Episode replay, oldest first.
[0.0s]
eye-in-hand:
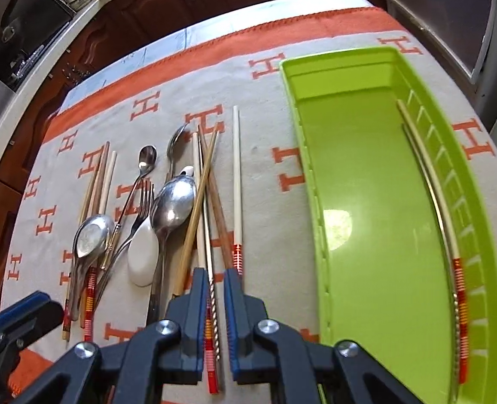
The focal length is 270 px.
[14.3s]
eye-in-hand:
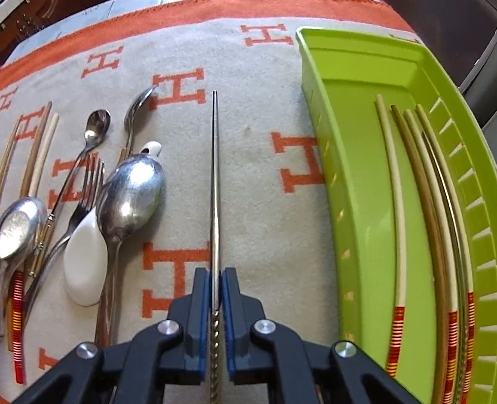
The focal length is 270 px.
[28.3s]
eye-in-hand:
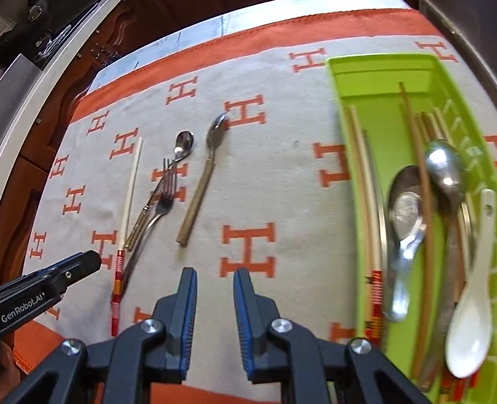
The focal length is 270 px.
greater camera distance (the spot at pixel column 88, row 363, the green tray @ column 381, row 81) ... the green tray @ column 381, row 81
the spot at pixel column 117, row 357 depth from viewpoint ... 0.058 m
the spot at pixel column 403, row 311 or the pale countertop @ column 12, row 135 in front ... the spot at pixel column 403, row 311
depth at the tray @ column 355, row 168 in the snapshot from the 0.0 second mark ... 0.198 m
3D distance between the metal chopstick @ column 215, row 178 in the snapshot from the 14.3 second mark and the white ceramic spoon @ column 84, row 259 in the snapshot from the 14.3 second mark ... 0.094 m
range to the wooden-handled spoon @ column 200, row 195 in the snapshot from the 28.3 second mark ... 0.244 m
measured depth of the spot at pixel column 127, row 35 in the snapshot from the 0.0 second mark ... 0.856 m
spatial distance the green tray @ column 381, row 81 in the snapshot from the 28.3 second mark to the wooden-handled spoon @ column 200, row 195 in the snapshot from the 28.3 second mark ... 0.210 m
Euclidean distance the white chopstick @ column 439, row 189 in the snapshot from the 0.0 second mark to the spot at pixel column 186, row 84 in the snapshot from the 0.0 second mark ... 0.309 m
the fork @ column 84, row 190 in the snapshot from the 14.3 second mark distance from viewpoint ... 0.161 m
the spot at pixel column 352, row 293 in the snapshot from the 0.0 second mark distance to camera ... 0.160 m
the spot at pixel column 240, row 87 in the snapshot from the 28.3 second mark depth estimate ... 0.293 m
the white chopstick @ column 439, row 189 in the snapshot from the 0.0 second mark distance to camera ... 0.163 m
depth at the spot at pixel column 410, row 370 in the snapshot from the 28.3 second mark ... 0.129 m
